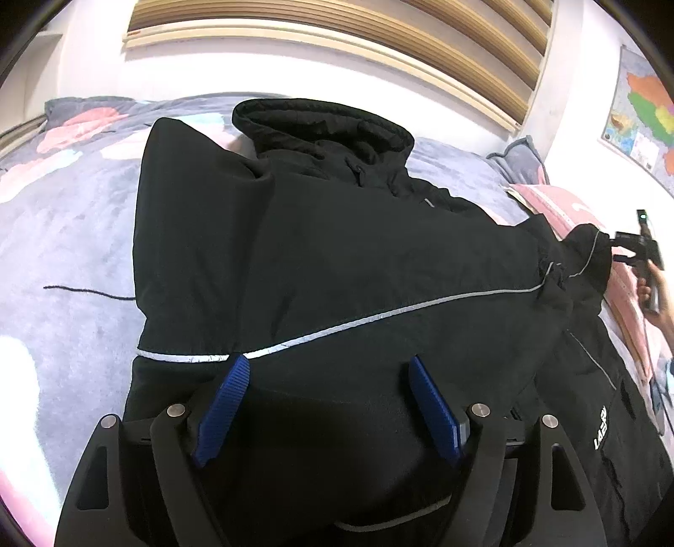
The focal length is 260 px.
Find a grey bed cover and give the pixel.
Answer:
(63,235)

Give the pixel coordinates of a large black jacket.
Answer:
[357,261]

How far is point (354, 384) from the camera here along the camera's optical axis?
0.352ft

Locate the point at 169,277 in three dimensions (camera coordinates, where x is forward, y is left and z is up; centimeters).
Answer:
(10.8, 7.9, 0.3)

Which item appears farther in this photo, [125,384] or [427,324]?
[427,324]

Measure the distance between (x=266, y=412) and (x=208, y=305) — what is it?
56 millimetres

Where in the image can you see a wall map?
[640,118]

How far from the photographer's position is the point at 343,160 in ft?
0.89

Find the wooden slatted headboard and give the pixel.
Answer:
[337, 33]

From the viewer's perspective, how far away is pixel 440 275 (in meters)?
0.17

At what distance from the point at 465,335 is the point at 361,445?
94 mm

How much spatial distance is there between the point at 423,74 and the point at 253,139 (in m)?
0.63

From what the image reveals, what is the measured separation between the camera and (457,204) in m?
0.30

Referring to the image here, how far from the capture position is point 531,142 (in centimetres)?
65.5

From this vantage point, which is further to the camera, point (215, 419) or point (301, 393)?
point (301, 393)

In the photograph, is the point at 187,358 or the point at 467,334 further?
the point at 467,334

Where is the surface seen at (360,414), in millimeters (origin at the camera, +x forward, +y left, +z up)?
(96, -11, -53)

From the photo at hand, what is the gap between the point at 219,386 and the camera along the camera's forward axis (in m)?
0.08

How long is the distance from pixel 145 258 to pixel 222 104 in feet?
2.00

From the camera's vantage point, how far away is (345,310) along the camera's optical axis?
5.27 inches

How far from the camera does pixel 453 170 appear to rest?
0.59 m

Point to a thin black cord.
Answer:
(86, 290)
